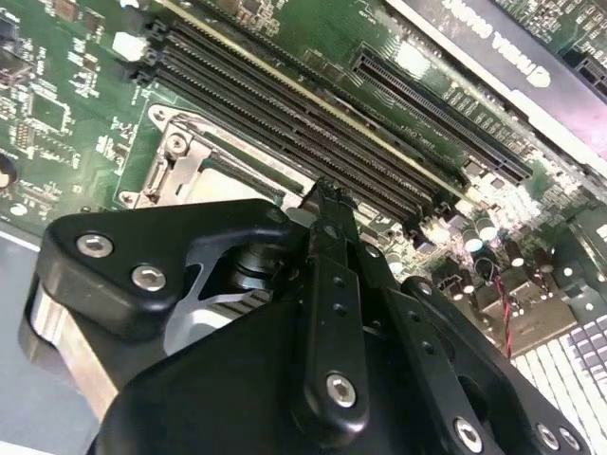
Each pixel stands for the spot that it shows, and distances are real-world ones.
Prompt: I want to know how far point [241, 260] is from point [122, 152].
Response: about 0.110 m

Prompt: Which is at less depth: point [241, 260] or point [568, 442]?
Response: point [568, 442]

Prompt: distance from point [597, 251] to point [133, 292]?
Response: about 0.189 m

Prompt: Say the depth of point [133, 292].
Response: about 0.066 m

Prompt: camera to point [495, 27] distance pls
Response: about 0.071 m

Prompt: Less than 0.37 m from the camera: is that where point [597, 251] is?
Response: yes

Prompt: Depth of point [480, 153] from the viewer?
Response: about 0.154 m

